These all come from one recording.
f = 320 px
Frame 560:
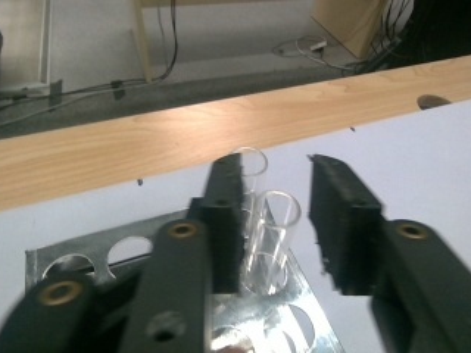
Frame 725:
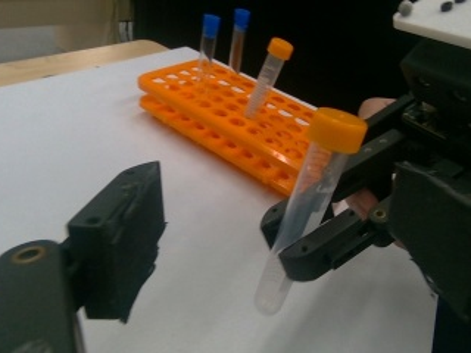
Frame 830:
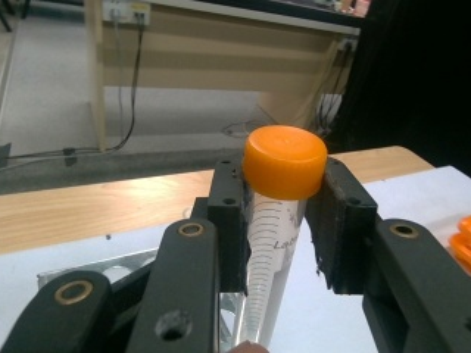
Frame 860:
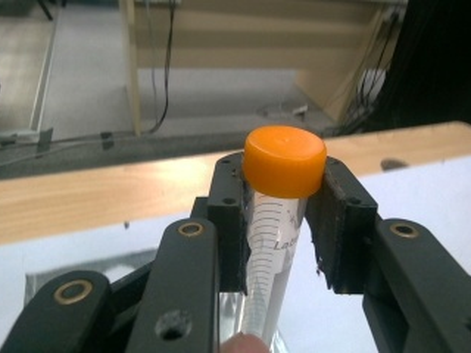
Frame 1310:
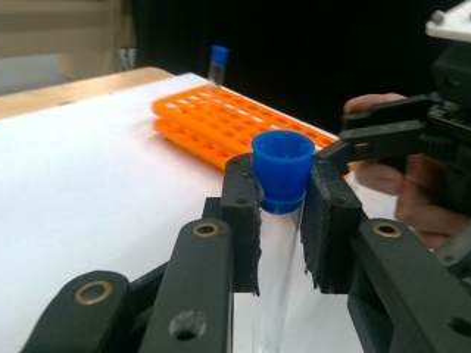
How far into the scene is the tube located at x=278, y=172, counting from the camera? Approximately 94 mm
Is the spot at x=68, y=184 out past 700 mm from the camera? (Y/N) N
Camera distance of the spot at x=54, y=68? Approximately 2132 mm
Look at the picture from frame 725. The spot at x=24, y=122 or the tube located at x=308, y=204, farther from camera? The spot at x=24, y=122
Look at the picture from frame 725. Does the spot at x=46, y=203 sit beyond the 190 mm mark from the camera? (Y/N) Y
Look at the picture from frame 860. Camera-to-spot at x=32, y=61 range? Approximately 2067 mm
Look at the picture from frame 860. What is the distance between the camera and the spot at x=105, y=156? Approximately 1408 mm
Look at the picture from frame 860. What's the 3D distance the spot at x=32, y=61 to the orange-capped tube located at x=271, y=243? Approximately 2489 mm
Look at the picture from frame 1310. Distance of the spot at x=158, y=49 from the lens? Approximately 1424 mm
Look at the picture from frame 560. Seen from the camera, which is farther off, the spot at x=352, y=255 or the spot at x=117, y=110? The spot at x=117, y=110
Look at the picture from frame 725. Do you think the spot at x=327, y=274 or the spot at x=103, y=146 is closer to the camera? The spot at x=327, y=274
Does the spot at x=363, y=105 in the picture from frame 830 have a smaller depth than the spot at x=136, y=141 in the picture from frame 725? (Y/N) N
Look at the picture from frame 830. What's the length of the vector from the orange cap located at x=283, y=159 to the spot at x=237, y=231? Approximately 23 mm
